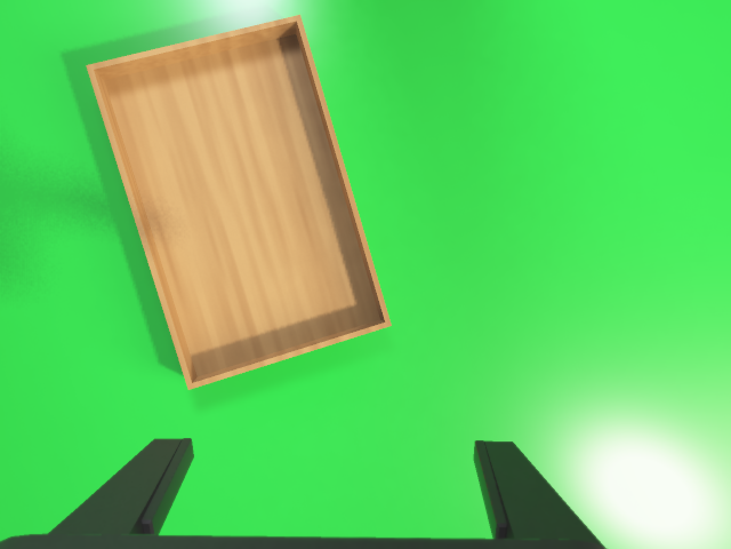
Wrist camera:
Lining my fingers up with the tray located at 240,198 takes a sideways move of 45 mm left.
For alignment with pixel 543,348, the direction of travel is right.
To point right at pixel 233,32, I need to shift 45 mm left and 97 mm up.
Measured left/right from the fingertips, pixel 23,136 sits 129 mm left.
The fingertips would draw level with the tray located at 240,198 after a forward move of 114 mm.
